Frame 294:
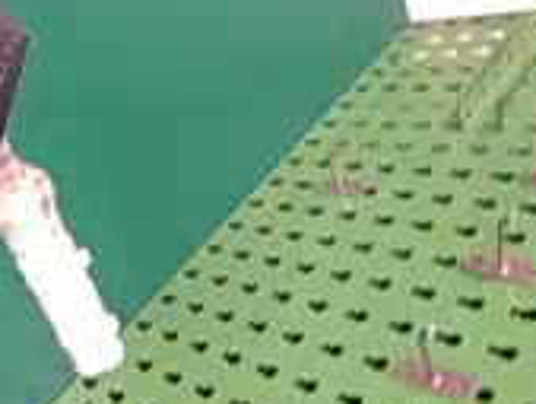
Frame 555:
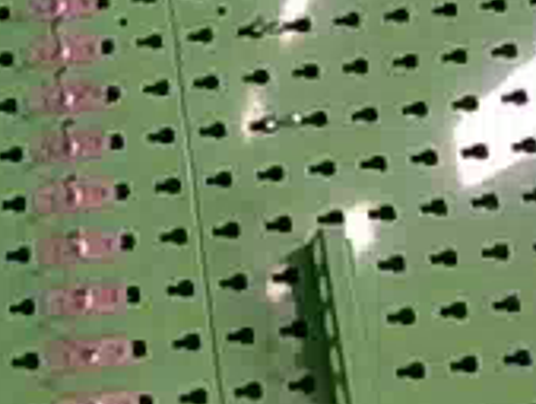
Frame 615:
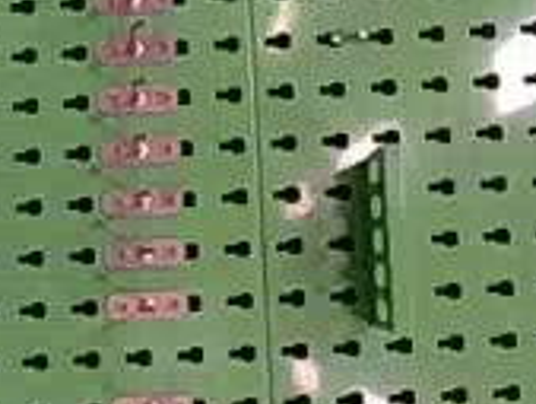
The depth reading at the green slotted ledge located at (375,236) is 64 centimetres.
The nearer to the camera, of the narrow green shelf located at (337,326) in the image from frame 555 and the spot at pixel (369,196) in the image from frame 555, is the narrow green shelf located at (337,326) in the image from frame 555.
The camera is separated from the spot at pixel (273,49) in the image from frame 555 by 70 centimetres.
